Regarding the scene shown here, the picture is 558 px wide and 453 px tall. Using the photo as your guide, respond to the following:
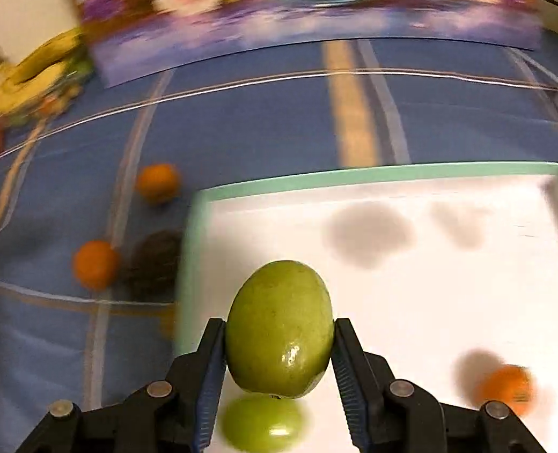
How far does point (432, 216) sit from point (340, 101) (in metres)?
0.131

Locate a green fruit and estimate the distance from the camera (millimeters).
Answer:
(280, 328), 96 millimeters

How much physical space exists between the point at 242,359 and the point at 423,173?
17.2 cm

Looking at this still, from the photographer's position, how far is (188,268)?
7.85 inches

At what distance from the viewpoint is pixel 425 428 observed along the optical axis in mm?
59

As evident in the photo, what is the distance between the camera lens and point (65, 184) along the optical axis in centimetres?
30.0

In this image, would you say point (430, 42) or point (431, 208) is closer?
point (431, 208)

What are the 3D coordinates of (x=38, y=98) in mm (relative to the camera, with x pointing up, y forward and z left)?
(188, 352, 340)

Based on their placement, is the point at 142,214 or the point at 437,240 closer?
the point at 437,240

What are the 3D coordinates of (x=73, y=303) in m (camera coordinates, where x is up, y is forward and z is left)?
(-0.063, 0.232, 0.172)

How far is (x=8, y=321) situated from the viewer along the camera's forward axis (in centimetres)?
23.5

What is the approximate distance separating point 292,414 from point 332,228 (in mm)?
123

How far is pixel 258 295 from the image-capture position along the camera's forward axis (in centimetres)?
10.6

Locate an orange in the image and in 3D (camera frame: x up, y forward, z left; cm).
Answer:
[507, 390], at (-8.4, 12.7, -12.1)

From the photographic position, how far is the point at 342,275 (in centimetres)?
20.5

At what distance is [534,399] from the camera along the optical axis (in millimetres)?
140

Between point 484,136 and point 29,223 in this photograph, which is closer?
point 484,136

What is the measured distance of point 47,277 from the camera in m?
0.249

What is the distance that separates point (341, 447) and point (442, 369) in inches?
2.97
